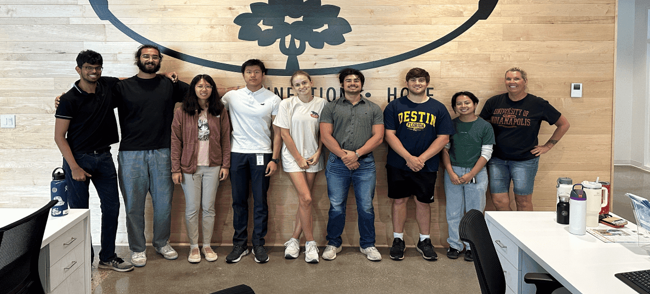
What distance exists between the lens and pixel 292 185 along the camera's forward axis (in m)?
4.36

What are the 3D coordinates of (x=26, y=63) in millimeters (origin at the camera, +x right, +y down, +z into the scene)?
(-2867, -806, 4236)

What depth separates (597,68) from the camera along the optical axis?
4.31 metres

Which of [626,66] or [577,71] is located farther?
[626,66]

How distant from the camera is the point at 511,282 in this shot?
2416 millimetres

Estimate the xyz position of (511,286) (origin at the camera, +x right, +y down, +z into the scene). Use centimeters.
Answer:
(100, 75, 241)

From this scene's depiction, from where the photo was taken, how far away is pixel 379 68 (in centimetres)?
429

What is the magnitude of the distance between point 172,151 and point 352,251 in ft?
6.21

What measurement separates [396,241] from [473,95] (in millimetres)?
1538

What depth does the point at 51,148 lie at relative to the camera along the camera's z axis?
4.30 m

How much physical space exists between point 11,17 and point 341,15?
3.14 m

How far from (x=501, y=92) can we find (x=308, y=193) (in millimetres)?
2093

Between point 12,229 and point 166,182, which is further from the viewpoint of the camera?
point 166,182

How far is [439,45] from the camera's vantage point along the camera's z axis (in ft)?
14.1

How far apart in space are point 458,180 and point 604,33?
199 cm

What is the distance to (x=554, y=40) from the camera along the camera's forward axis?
14.1ft

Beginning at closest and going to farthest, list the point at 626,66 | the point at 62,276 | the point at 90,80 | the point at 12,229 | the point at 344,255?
the point at 12,229 → the point at 62,276 → the point at 90,80 → the point at 344,255 → the point at 626,66

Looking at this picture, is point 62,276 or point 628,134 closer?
point 62,276

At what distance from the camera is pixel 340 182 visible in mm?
4022

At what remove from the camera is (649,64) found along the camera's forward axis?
29.5 feet

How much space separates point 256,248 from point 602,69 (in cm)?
366

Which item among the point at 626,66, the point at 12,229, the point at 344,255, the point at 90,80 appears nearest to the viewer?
the point at 12,229

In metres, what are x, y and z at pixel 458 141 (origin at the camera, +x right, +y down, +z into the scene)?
(1.19, -0.05, 4.05)
